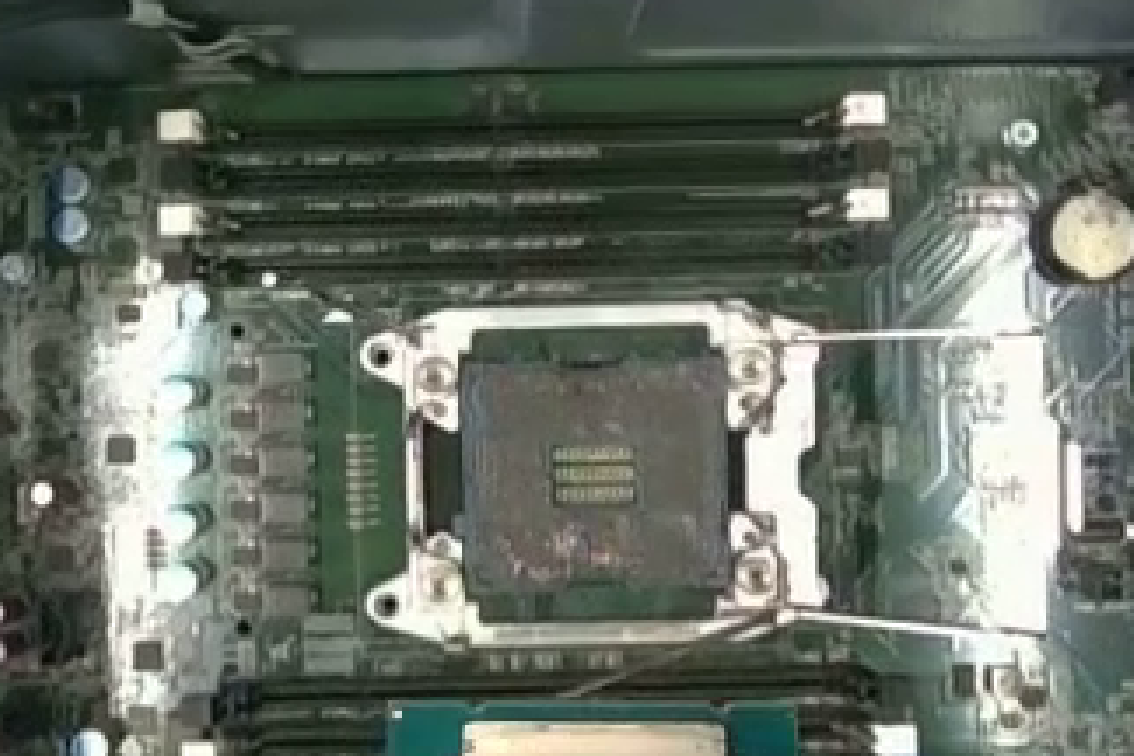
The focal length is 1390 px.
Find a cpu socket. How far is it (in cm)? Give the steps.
Location: (603, 453)
Endpoints: (407, 480), (799, 469)
Apparent size = sqrt((799 - 407)^2 + (480 - 469)^2) = 392 px
Actual size ≈ 8.7 cm
Depth = focal length * actual size / apparent size = 1390 * 8.7 / 392 = 30.8 cm
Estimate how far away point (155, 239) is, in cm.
31.4
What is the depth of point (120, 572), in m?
0.311
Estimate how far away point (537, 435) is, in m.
0.310
